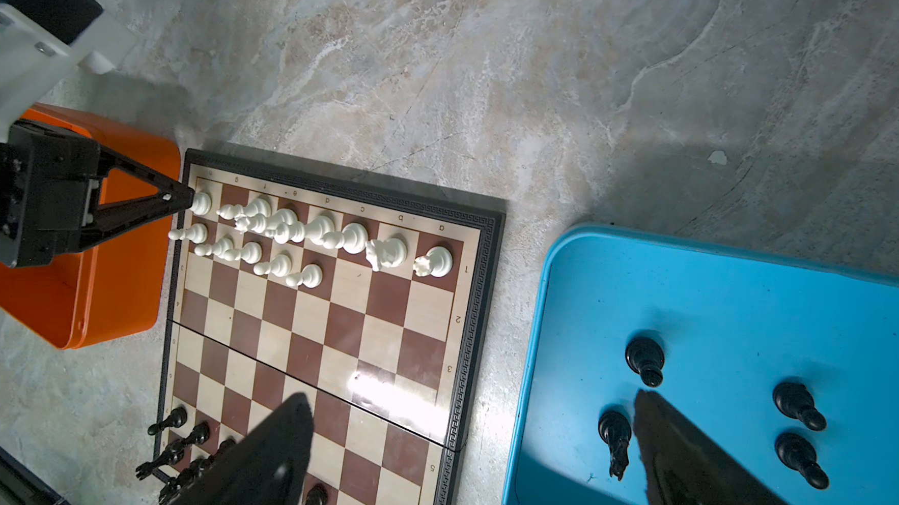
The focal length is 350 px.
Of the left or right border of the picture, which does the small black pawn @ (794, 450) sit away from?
left

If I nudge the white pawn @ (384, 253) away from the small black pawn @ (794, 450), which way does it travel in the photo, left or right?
left

